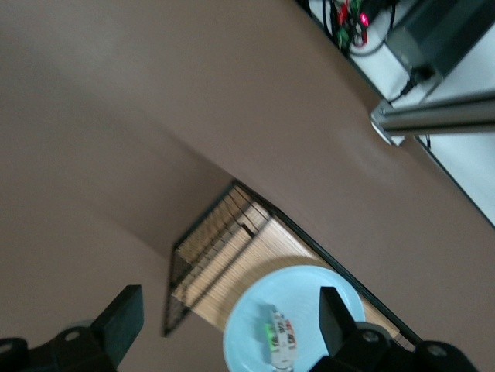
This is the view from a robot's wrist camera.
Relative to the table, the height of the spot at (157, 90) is zero centimetres.
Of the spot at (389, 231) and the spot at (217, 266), the spot at (217, 266) is higher.
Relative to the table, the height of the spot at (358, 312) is eighteen centimetres.
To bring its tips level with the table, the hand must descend thirty-five centimetres.
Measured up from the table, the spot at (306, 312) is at sixteen centimetres.
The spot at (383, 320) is fifteen centimetres above the table.
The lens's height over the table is fifty centimetres.
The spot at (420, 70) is four centimetres above the table.
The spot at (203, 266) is seventeen centimetres above the table.
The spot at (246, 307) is seventeen centimetres above the table.
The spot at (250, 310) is sixteen centimetres above the table.
